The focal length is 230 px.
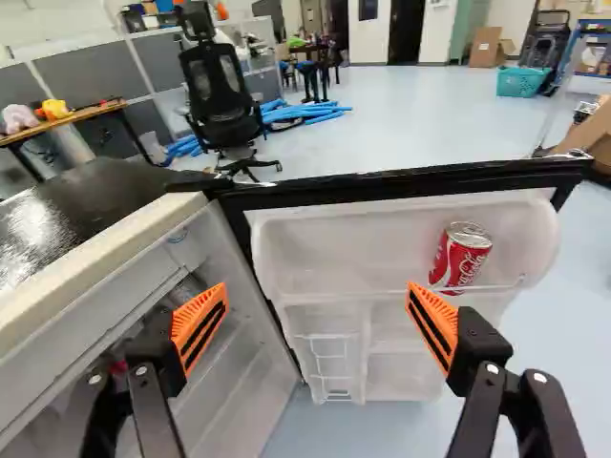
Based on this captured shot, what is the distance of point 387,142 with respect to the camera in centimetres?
235.1

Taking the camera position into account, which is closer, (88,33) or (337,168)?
(337,168)

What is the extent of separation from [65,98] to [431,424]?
3.24 m

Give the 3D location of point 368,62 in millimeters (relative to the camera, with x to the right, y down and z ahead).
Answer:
(1467, -4909, 6276)

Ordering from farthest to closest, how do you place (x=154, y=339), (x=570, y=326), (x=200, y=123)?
(x=200, y=123)
(x=570, y=326)
(x=154, y=339)

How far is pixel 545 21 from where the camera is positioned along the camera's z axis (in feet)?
9.96

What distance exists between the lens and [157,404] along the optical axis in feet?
0.29

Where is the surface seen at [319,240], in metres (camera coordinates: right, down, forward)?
(0.006, 0.003, 0.336)

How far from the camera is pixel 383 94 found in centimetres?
382.9

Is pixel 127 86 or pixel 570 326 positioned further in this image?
pixel 127 86

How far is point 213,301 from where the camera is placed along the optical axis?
0.522 feet

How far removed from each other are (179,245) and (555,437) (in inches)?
17.73

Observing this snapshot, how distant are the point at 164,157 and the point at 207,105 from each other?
1415 millimetres

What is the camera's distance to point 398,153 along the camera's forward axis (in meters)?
2.14

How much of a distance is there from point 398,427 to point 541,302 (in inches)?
32.22

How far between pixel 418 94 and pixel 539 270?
426.0cm

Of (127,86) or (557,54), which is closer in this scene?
(127,86)

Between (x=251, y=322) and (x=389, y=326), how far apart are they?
0.37 metres

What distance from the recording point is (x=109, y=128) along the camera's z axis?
225.1 centimetres

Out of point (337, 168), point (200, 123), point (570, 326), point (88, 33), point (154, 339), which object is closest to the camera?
point (154, 339)

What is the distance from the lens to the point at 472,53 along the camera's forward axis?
464.7cm

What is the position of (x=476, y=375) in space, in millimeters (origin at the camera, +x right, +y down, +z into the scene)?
(73, 62, 101)

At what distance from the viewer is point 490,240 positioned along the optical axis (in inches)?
10.88
